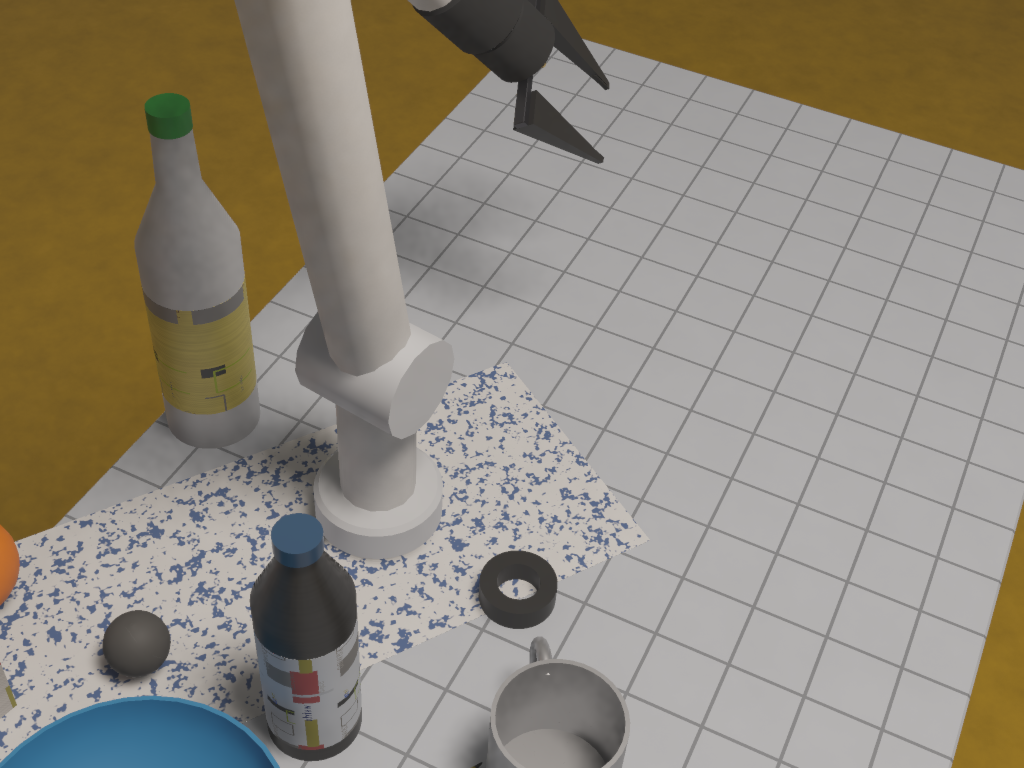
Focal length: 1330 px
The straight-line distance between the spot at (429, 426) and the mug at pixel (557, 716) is 30.0 centimeters.
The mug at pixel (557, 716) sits 89.5 centimeters from the camera.
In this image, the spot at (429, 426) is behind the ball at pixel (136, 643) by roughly 21.2 centimeters.
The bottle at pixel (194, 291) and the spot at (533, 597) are 33.1 centimeters apart.
